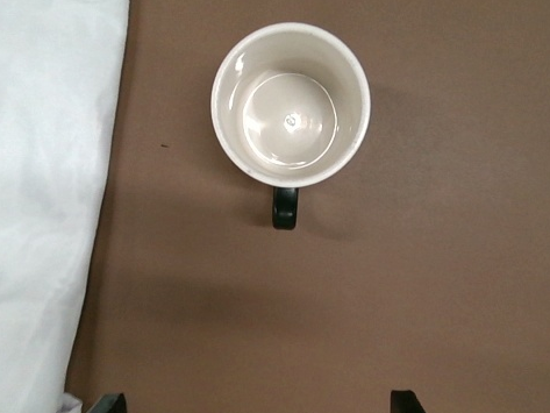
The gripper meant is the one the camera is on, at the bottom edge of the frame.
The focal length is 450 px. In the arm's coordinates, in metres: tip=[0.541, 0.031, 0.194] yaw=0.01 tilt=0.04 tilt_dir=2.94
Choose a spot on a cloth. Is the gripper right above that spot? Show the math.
Cloth: at (21, 36)
Where the gripper would land: (281, 283)
Error right in the picture ≈ -0.197 m
Error up in the picture ≈ 0.195 m
Picture right, in the arm's axes = (cos(yaw), sin(yaw)) = (cos(0.01), sin(0.01)) = (1.000, 0.010)
Picture up, in the arm's axes = (-sin(yaw), cos(yaw)) = (-0.010, 1.000)
Move = error right × picture right + error up × picture up = -0.197 × (1.000, 0.010) + 0.195 × (-0.010, 1.000) = (-0.199, 0.193) m
Goal = tip + move = (0.541, 0.031) + (-0.199, 0.193) = (0.342, 0.224) m
Length of the move = √((-0.199)² + 0.193²) = 0.277 m
Lined up (within 0.02 m)? 0.277 ≥ 0.02, so no
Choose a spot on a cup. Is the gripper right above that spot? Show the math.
Cup: at (290, 94)
Where the gripper would land: (281, 283)
Error right in the picture ≈ 0.008 m
Error up in the picture ≈ 0.147 m
Picture right, in the arm's axes = (cos(yaw), sin(yaw)) = (cos(0.01), sin(0.01)) = (1.000, 0.010)
Picture up, in the arm's axes = (-sin(yaw), cos(yaw)) = (-0.010, 1.000)
Move = error right × picture right + error up × picture up = 0.008 × (1.000, 0.010) + 0.147 × (-0.010, 1.000) = (0.007, 0.147) m
Goal = tip + move = (0.541, 0.031) + (0.007, 0.147) = (0.548, 0.178) m
Length of the move = √(0.007² + 0.147²) = 0.147 m
Lined up (within 0.02 m)? 0.147 ≥ 0.02, so no
